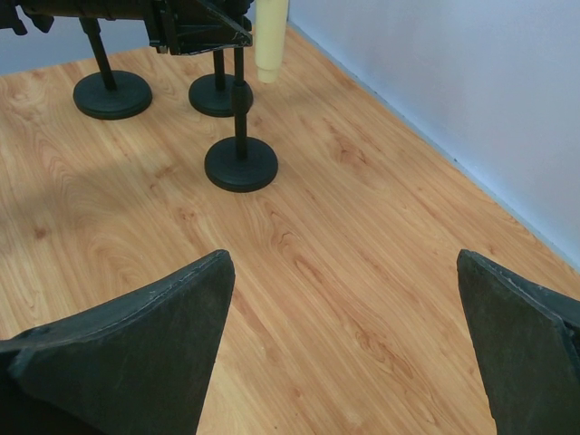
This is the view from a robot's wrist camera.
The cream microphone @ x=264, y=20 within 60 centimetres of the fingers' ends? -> Yes
